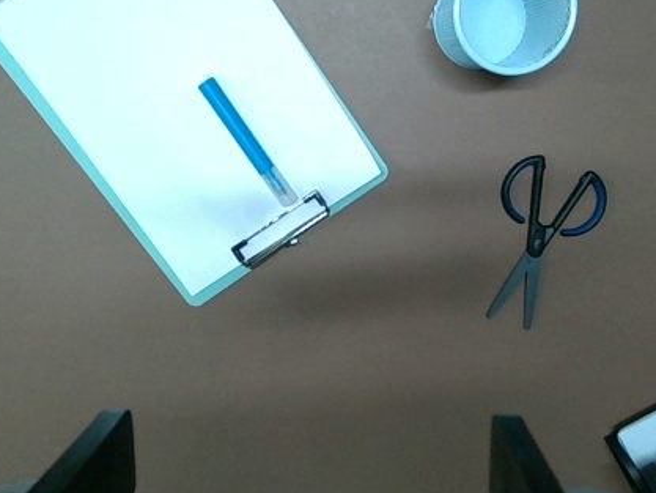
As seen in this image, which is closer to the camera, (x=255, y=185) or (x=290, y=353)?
(x=255, y=185)

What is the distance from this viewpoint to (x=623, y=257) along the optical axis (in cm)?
56.1

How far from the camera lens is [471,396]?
599mm

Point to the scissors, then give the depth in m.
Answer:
(537, 240), 0.553 m

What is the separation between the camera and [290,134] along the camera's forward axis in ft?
1.75

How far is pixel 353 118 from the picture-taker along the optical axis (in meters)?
0.53

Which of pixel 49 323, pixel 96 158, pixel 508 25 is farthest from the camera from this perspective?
pixel 49 323

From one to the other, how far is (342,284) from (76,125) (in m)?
0.28

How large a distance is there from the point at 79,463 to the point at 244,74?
439mm

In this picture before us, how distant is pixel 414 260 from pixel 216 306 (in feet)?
0.62

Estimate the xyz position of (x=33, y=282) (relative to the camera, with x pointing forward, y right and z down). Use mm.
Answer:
(575, -270, 33)

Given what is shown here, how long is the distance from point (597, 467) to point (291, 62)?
0.50m

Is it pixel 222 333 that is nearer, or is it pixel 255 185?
pixel 255 185

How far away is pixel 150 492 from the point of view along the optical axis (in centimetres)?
63.0

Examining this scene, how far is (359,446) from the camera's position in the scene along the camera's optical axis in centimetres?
61.4

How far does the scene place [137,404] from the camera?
60.5cm

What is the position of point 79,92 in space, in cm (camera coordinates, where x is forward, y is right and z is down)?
(52.8, -21.5, -13.4)

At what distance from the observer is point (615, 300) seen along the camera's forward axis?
57.1 cm
